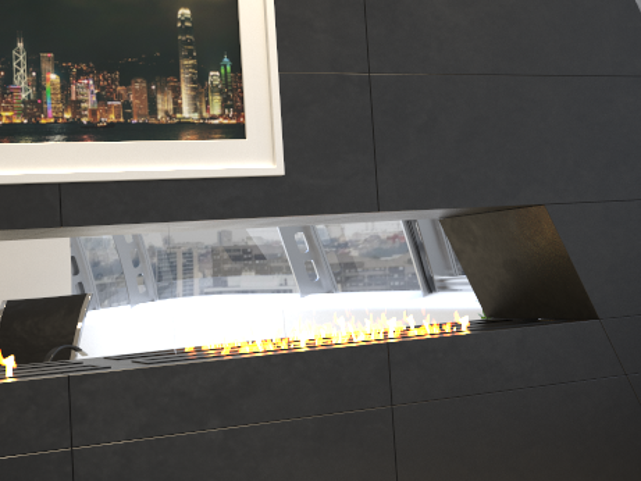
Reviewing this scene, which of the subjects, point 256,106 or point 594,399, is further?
point 594,399

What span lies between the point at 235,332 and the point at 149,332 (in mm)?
284

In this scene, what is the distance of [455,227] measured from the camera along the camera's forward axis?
436 centimetres

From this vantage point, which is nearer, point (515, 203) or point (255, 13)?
point (255, 13)

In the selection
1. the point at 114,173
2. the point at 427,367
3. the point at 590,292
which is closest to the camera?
the point at 114,173

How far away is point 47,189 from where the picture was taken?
3434 mm

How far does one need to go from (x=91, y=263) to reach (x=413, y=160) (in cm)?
104

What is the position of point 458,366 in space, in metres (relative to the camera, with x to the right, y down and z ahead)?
(0.44, 0.40, 3.91)

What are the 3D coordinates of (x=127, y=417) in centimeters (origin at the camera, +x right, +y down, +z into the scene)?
(-53, 49, 349)

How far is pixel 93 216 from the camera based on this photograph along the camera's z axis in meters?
3.48

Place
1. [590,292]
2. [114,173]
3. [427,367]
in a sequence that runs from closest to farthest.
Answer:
[114,173]
[427,367]
[590,292]

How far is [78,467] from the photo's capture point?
344cm

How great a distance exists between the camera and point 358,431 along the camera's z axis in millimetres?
3766

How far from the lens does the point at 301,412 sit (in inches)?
145

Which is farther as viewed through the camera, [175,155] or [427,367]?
[427,367]

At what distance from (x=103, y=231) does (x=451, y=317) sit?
1167 millimetres

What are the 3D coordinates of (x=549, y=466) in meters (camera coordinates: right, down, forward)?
(0.75, 0.74, 4.03)

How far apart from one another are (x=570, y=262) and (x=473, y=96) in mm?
654

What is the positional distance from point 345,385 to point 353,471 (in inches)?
10.1

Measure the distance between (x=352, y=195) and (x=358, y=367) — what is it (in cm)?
52

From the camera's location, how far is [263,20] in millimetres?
3691

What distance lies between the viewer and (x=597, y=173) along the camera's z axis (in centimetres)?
416

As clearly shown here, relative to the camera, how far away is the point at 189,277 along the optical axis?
397 cm
